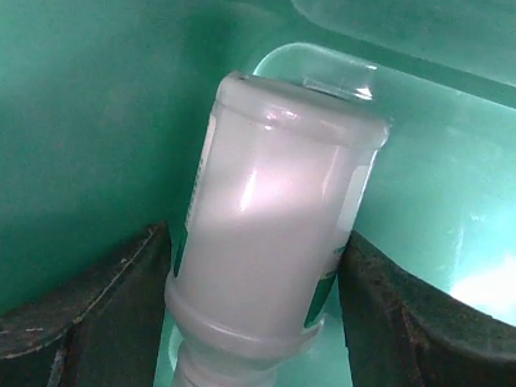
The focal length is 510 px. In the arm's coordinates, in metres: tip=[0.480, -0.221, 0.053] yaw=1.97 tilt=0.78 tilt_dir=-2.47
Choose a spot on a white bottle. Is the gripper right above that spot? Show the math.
White bottle: at (290, 151)
Spot straight below the gripper: (253, 238)
Error right in the image ≈ 0.017 m
Error up in the image ≈ 0.028 m
Image right, in the arm's axes = (cos(yaw), sin(yaw)) = (cos(1.97), sin(1.97)) = (-0.389, 0.921)
Image up, in the arm's axes = (-sin(yaw), cos(yaw)) = (-0.921, -0.389)
Move = error right · image right + error up · image up = 0.017 · (-0.389, 0.921) + 0.028 · (-0.921, -0.389) = (-0.032, 0.005) m
Target = tip + move = (0.480, -0.221) + (-0.032, 0.005) = (0.448, -0.216) m
Distance to move = √((-0.032)² + 0.005²) = 0.032 m
Lined up (within 0.02 m)? 0.032 ≥ 0.02, so no
